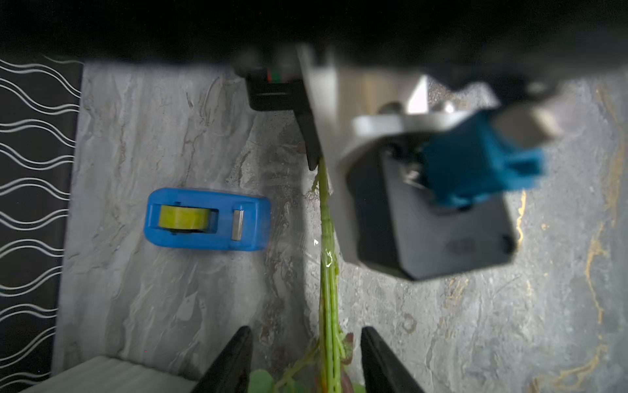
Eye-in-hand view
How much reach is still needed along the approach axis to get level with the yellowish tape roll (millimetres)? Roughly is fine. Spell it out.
Ninety-four millimetres.

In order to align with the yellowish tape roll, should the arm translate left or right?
Left.

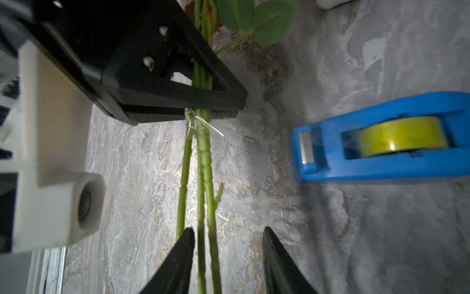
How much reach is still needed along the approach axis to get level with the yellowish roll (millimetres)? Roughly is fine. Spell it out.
Thirty-four millimetres.

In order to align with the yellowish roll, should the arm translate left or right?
Right.

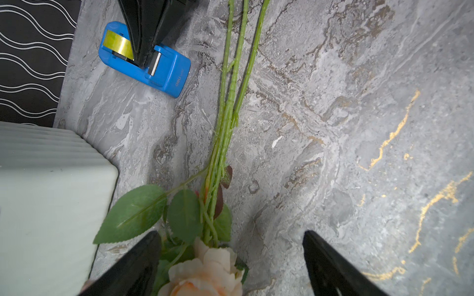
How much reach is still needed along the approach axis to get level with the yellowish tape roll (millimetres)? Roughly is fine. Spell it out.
One hundred forty-four millimetres.

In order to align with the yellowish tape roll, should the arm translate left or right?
Left.

